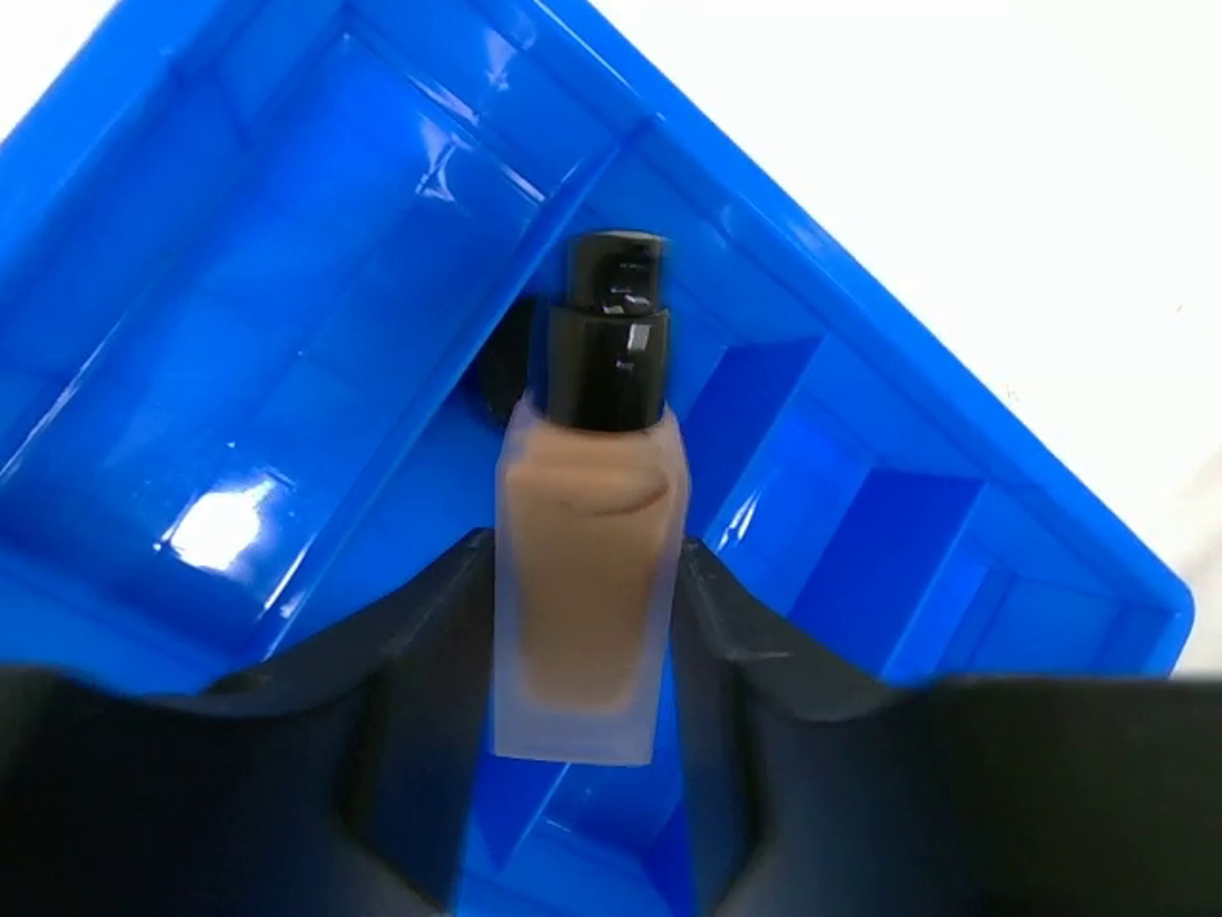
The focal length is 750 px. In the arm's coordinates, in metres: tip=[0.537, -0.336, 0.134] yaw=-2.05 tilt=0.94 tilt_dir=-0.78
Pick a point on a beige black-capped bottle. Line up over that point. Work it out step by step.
Beige black-capped bottle: at (589, 574)
Spot straight below the gripper: (580, 549)
Offset right in the picture: about -0.004 m
Offset up in the picture: about -0.002 m
Picture right, in the arm's axes = (cos(yaw), sin(yaw)) = (cos(-2.05), sin(-2.05)) = (-0.461, -0.887)
Picture up, in the arm's axes = (-sin(yaw), cos(yaw)) = (0.887, -0.461)
Move = offset right * picture right + offset up * picture up = -0.004 * (-0.461, -0.887) + (-0.002) * (0.887, -0.461) = (0.000, 0.004) m
Goal = tip + move = (0.537, -0.336) + (0.000, 0.004) = (0.537, -0.332) m
Distance to move = sqrt(0.000^2 + 0.004^2) = 0.004 m
Lined up to begin with (within 0.02 m)? 0.004 < 0.02, so yes
